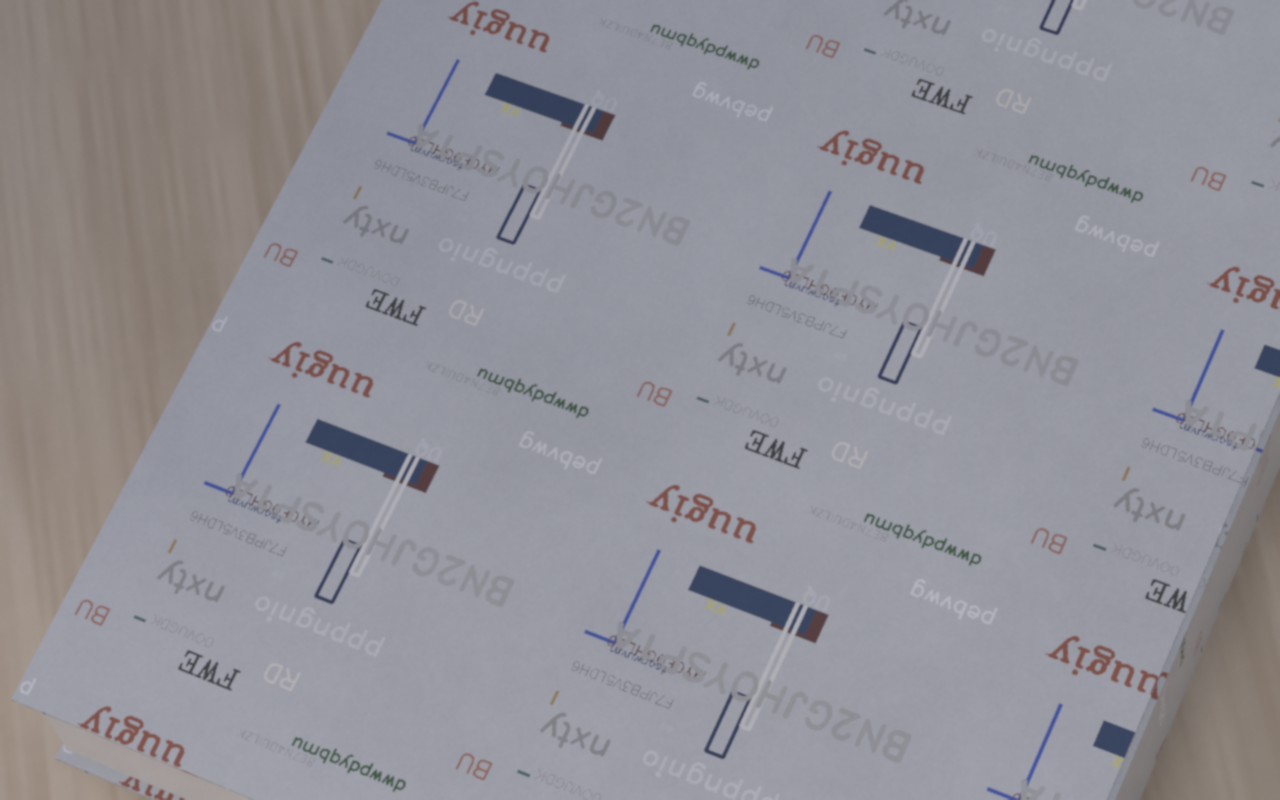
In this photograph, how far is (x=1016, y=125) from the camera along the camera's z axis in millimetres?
655

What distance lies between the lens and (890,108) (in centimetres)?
65.9

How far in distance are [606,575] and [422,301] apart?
0.06 metres

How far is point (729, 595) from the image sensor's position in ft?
2.06

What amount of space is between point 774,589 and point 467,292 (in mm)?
73

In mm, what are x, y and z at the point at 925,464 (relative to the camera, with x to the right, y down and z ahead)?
(45, 10, 632)

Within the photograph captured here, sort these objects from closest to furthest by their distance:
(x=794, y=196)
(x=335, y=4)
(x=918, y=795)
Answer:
(x=918, y=795) → (x=794, y=196) → (x=335, y=4)

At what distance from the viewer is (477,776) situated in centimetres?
62.0

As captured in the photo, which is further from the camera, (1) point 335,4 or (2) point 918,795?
(1) point 335,4

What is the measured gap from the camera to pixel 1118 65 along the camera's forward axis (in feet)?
2.16

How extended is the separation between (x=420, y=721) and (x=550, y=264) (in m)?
0.08

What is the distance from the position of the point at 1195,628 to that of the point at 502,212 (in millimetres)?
131

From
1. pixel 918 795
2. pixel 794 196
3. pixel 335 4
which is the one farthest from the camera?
pixel 335 4

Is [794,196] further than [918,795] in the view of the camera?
Yes

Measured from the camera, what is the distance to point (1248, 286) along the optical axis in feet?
2.10

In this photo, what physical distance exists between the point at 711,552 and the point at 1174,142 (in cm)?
10.1

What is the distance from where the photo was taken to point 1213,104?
653 mm

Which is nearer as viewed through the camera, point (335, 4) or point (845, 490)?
point (845, 490)

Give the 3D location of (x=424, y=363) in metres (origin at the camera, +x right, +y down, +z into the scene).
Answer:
(-0.035, -0.006, 0.649)

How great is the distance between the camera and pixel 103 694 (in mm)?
632

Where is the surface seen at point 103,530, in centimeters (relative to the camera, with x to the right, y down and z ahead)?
(-8.5, 2.1, 64.3)

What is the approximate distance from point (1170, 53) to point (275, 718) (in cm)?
18.0

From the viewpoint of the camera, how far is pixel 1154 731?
0.62 m
